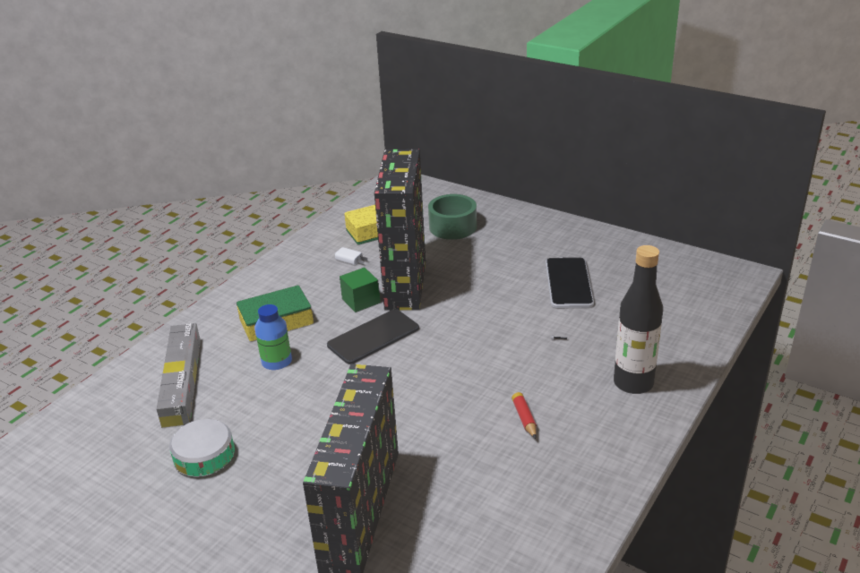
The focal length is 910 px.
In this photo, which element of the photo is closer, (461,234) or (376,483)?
(376,483)

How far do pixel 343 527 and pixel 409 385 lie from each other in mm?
368

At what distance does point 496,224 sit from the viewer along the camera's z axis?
1.770m

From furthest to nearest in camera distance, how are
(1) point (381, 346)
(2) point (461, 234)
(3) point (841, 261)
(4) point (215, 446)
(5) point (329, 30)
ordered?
(5) point (329, 30) → (3) point (841, 261) → (2) point (461, 234) → (1) point (381, 346) → (4) point (215, 446)

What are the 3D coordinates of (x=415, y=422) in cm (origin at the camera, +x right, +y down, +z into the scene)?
(-2.1, 19.6, 131.5)

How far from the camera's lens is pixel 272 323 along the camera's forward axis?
4.556ft

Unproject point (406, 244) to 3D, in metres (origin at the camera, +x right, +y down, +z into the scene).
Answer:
(-0.038, -0.067, 1.470)

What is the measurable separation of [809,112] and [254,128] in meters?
2.682

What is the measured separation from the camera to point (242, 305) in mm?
1511

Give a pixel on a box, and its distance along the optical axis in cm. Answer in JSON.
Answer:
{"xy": [178, 376], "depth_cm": 136.5}

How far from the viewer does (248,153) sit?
12.460 feet

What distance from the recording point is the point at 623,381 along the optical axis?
4.402 feet

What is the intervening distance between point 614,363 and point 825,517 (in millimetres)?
1291

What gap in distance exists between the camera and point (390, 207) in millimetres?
1432

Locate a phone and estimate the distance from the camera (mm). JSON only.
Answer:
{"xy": [569, 283], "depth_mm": 1577}

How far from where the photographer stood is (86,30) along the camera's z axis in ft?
11.198

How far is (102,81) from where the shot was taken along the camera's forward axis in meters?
3.526

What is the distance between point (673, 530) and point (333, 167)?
232.7 centimetres

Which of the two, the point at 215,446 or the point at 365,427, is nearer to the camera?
the point at 365,427
